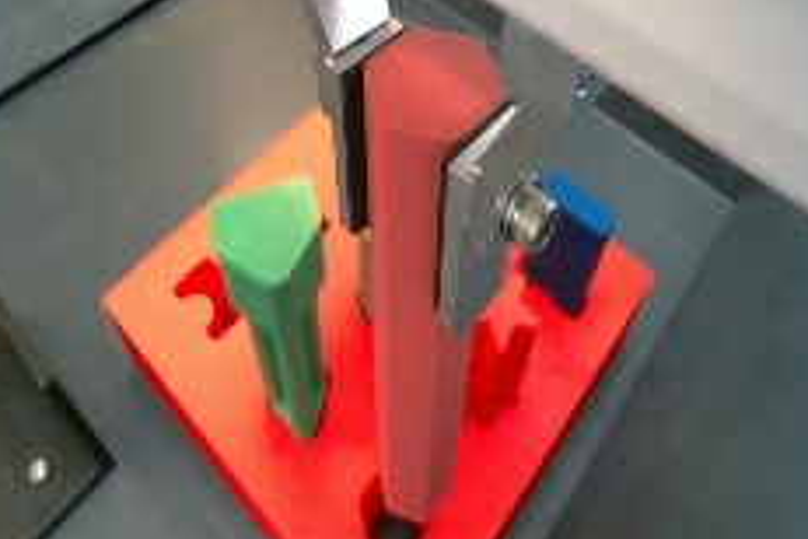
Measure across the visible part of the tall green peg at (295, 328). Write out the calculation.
Physical size: about 10.2 cm
Opposite edges: (255, 189), (321, 418)
Size in the image = sqrt((321 - 255)^2 + (418 - 189)^2) = 238 px
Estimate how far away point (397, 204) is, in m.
0.133
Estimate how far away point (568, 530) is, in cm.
29.1
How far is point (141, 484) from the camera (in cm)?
31.8
